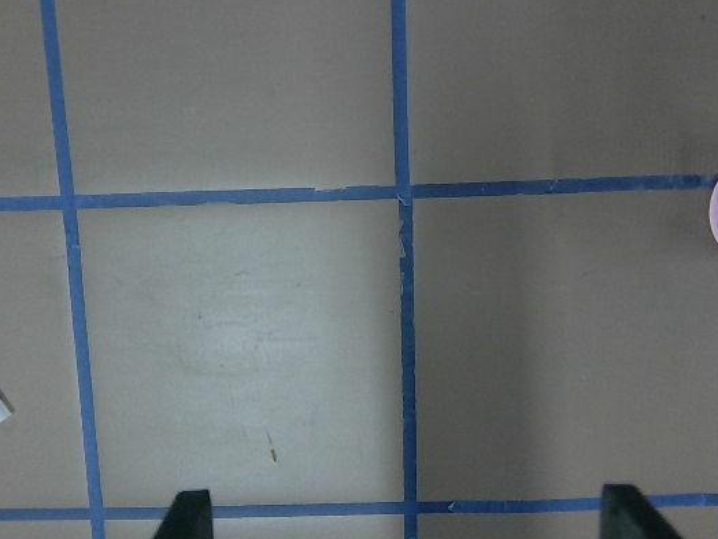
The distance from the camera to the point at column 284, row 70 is 43.9 centimetres.
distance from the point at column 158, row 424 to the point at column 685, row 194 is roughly 42.1 centimetres
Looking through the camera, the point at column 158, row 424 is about 48.2 centimetres away.
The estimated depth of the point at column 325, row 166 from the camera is 44.9 centimetres.
